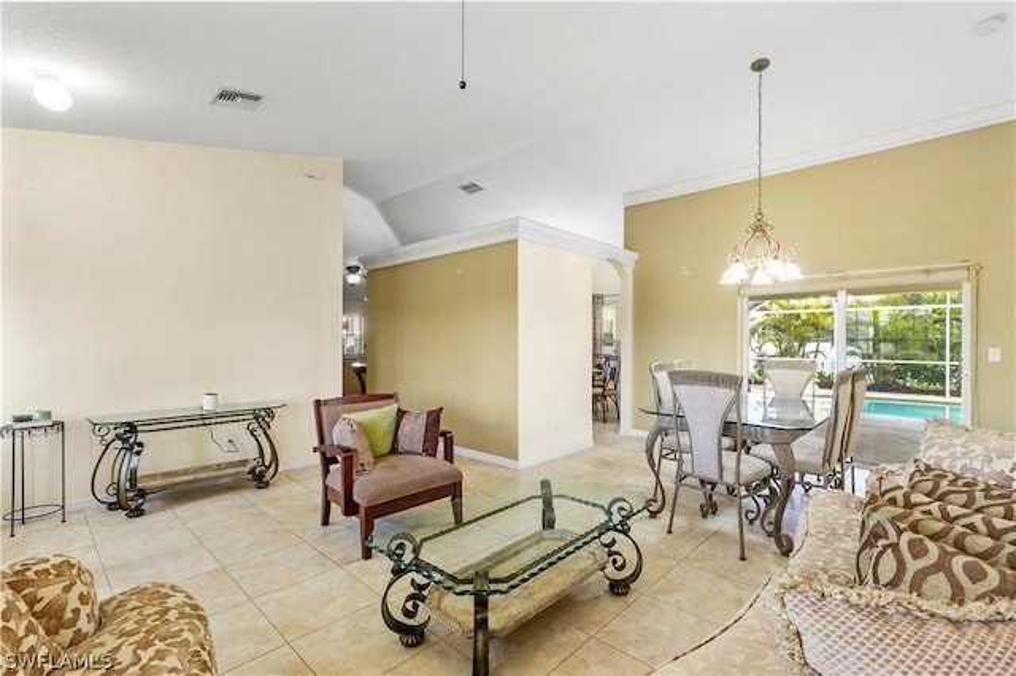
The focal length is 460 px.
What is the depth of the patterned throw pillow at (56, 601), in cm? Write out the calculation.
Edge pixels: (24, 559), (93, 635)
Physical size ≈ 29.5 cm
Size in pixels = sqrt((93 - 24)^2 + (635 - 559)^2) = 103 px
Distance from the camera = focal length * physical size / size in pixels = 460 * 29.5 / 103 = 131.7 cm
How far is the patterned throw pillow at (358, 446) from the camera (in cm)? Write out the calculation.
Edge pixels: (336, 420), (372, 468)
Physical size ≈ 39.9 cm
Size in pixels = sqrt((372 - 336)^2 + (468 - 420)^2) = 60 px
Distance from the camera = focal length * physical size / size in pixels = 460 * 39.9 / 60 = 305.9 cm
